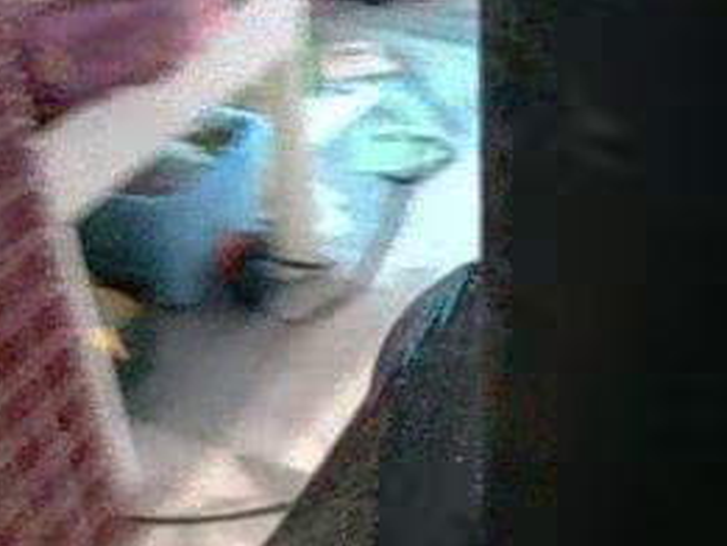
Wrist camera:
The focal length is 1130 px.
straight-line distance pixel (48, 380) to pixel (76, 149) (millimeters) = 181
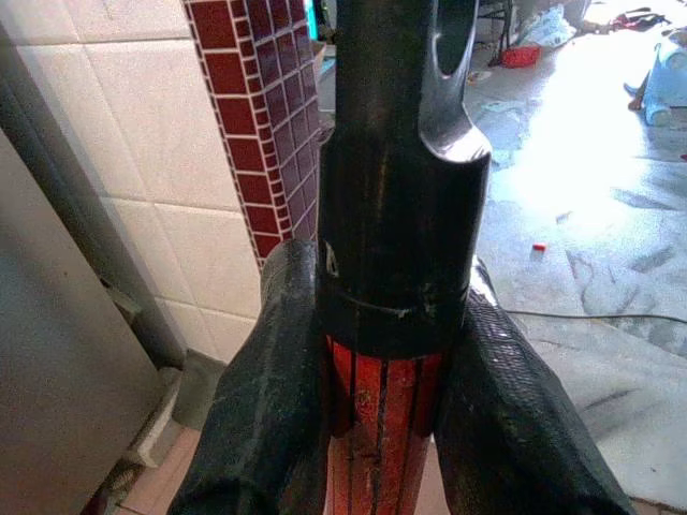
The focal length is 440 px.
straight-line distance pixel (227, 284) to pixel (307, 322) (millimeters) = 674
